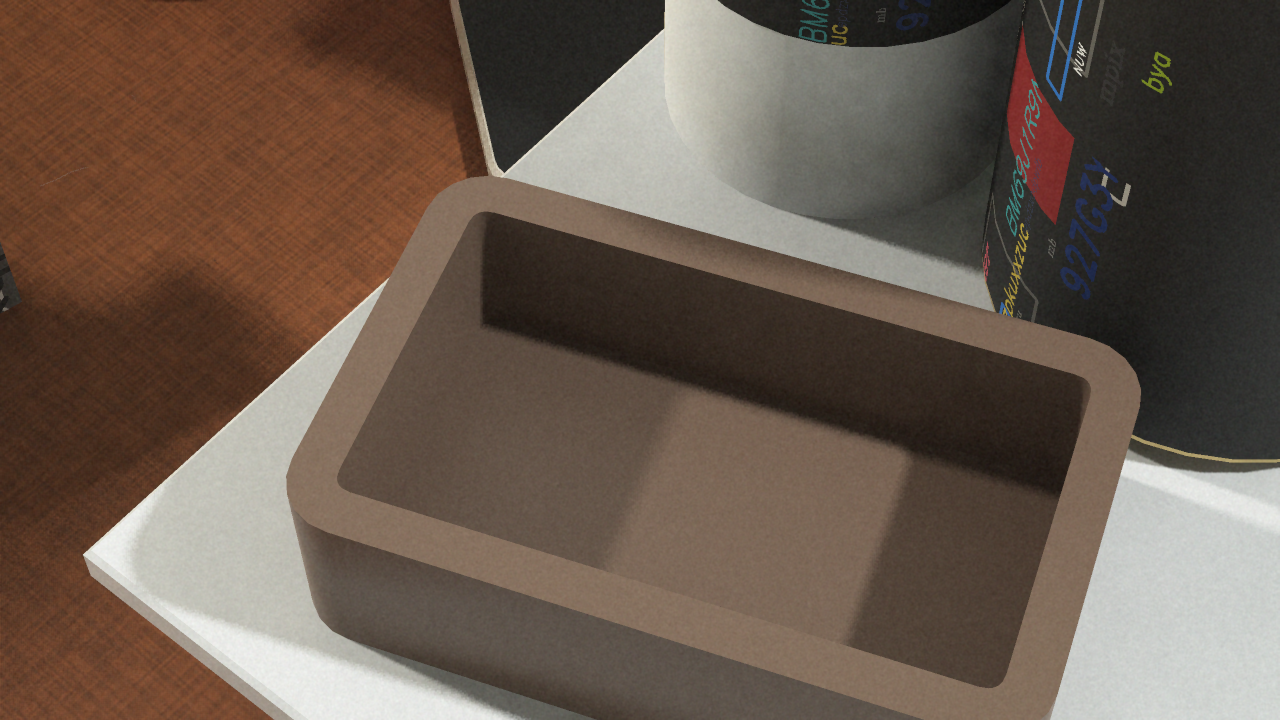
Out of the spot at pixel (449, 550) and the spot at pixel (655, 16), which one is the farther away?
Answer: The spot at pixel (655, 16)
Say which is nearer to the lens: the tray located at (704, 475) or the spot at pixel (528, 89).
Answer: The tray located at (704, 475)
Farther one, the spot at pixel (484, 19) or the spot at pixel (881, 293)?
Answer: The spot at pixel (484, 19)
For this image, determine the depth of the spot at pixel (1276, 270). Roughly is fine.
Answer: 31 cm
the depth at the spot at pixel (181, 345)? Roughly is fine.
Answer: 59 cm
